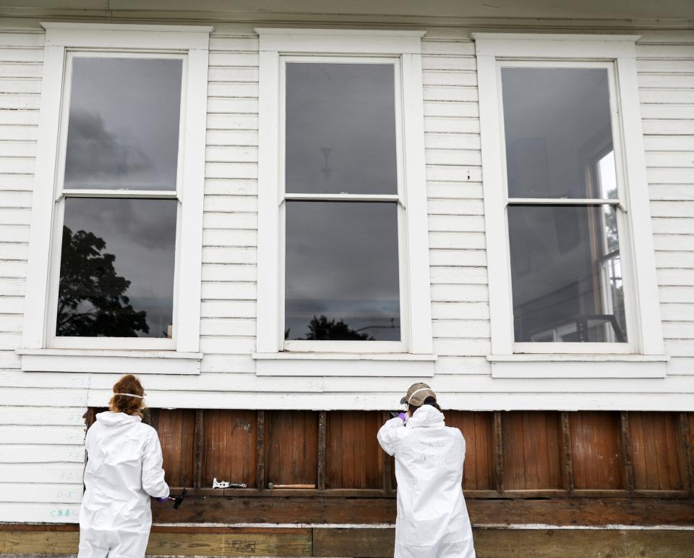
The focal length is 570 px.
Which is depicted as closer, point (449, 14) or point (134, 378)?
point (134, 378)

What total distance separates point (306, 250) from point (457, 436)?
1.86 meters

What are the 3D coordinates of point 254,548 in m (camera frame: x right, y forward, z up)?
(-0.66, 4.08, -1.94)

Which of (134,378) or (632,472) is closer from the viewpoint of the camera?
(134,378)

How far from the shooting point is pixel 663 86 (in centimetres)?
463

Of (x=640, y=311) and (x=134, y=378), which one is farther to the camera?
(x=640, y=311)

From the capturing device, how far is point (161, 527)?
407 cm

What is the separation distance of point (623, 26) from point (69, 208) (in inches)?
187

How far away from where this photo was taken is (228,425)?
4.18 meters

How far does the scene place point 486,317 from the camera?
432 cm

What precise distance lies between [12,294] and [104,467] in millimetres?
1778

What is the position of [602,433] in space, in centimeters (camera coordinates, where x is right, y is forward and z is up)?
(192, 425, -116)

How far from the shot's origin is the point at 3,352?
13.8ft

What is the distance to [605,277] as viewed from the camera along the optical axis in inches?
177

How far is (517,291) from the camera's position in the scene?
4430 mm

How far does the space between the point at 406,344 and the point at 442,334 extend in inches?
11.1

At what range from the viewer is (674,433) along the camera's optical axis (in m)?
4.25

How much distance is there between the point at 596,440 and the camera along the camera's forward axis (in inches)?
167

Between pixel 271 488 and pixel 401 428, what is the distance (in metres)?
1.30

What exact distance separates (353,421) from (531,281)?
1.77 meters

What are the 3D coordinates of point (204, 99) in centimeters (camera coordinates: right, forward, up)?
(-113, 450, 142)
